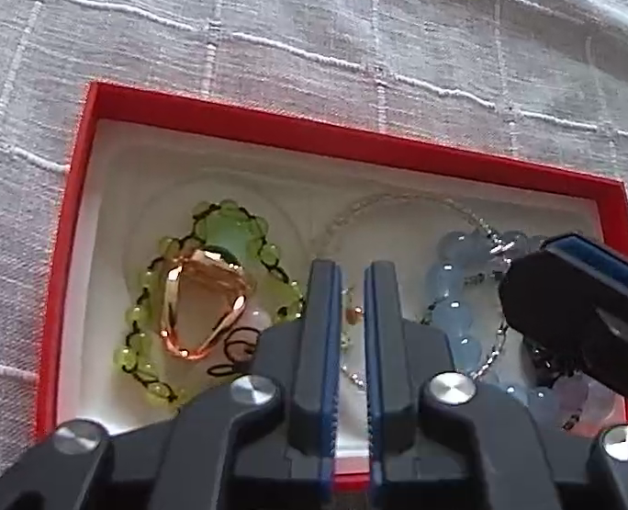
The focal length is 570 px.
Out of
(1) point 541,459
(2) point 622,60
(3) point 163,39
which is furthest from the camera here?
(2) point 622,60

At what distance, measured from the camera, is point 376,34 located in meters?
0.237

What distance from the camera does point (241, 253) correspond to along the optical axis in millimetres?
146

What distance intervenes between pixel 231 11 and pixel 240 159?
3.83 inches

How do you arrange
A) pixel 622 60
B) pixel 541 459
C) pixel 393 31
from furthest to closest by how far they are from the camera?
pixel 622 60 > pixel 393 31 > pixel 541 459

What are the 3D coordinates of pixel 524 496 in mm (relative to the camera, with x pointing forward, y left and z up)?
(63, -25, -31)

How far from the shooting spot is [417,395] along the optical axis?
0.085 m

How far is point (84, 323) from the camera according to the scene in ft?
0.414

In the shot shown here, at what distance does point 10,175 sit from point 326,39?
0.454ft

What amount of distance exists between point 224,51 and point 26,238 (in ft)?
0.341

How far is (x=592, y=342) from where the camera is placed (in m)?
0.101

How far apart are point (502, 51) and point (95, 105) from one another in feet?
0.701

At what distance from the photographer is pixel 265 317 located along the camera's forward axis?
142 mm

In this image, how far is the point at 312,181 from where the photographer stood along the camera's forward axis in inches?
6.19

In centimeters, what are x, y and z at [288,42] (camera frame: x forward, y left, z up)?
(21.8, 1.1, 8.6)

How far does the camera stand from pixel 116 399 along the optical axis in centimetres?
12.6

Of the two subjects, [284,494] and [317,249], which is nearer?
[284,494]

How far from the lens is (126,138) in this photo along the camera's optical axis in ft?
0.457

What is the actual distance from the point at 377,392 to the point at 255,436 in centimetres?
2.0

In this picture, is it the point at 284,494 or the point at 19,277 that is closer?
the point at 284,494

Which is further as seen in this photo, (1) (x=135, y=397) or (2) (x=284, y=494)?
(1) (x=135, y=397)

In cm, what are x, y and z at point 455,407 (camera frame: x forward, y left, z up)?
(7.9, -2.0, -2.3)
